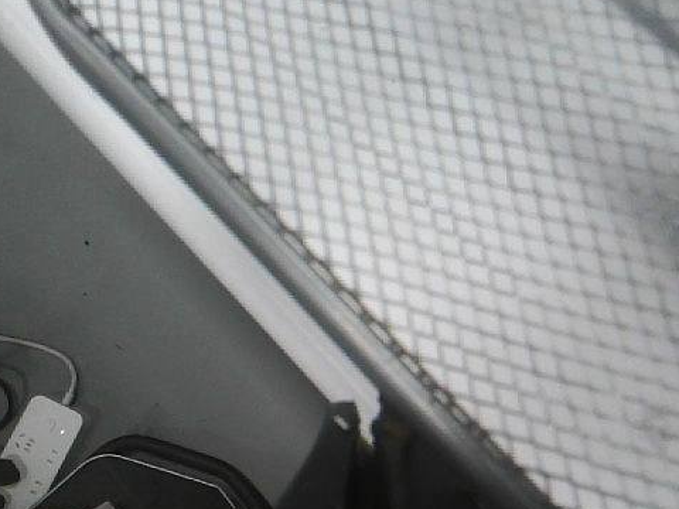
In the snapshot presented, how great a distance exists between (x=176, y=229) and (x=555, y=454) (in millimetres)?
118

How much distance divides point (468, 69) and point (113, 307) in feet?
2.81

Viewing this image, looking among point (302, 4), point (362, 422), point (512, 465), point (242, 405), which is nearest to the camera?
point (362, 422)

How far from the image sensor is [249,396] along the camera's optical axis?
0.92 meters

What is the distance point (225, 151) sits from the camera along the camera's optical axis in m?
0.18

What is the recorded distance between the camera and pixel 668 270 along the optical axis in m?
0.18

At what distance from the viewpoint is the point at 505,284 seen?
179mm

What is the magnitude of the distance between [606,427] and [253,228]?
99mm

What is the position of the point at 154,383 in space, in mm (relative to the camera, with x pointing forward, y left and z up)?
(934, 245, -172)

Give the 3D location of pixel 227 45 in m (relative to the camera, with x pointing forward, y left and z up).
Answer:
(0.199, 0.032, 0.059)

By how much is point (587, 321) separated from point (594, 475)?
38 millimetres

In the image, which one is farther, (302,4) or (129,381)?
(129,381)

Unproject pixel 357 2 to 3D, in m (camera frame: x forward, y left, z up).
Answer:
(0.207, -0.005, 0.074)

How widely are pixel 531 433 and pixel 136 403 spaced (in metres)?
0.84

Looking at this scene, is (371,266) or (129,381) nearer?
(371,266)

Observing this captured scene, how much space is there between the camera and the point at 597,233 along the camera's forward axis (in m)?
0.18

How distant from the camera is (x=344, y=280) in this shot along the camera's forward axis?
17.7cm

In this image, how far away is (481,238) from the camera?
18.4cm

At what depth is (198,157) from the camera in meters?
0.17

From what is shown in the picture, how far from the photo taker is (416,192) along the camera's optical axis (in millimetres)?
188

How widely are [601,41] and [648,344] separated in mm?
85

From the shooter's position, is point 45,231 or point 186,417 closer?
point 186,417

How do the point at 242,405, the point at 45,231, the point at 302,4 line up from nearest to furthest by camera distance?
1. the point at 302,4
2. the point at 242,405
3. the point at 45,231
